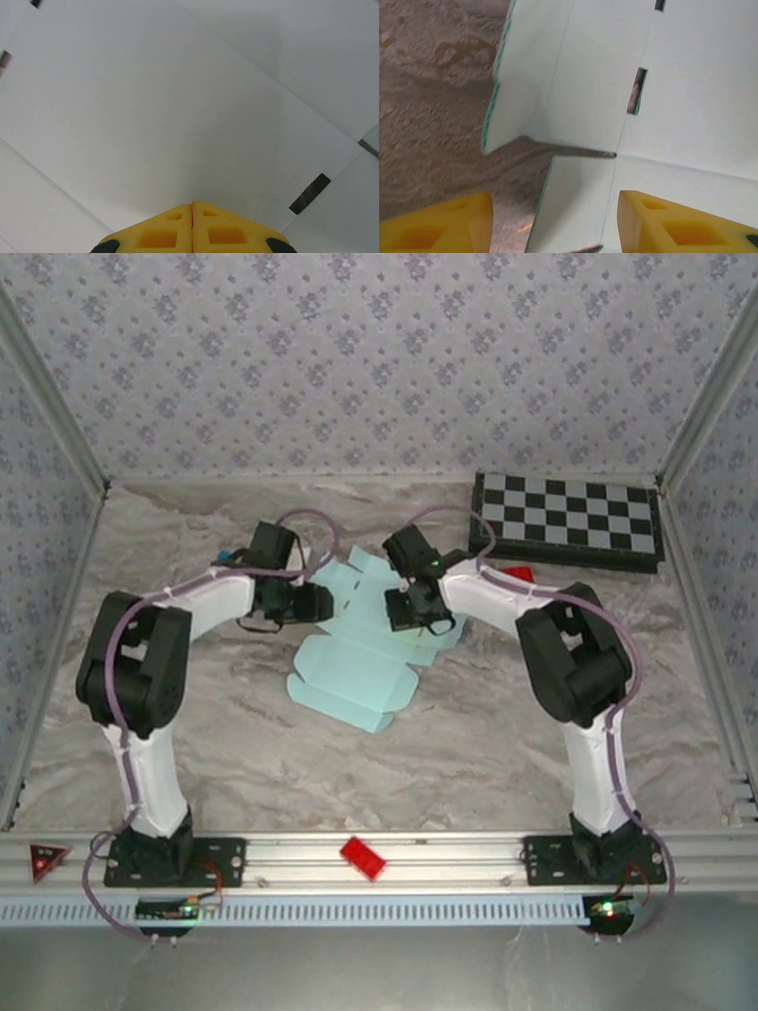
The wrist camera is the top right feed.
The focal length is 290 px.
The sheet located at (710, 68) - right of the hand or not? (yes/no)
Yes
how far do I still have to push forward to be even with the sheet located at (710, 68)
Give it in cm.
6.6 cm
